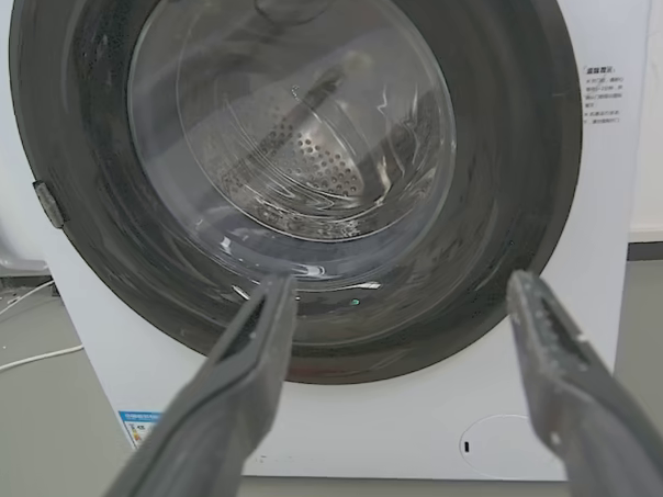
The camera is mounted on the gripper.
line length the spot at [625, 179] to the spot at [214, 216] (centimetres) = 40.1
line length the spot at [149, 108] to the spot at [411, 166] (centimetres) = 25.0
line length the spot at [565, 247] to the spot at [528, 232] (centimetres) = 7.8
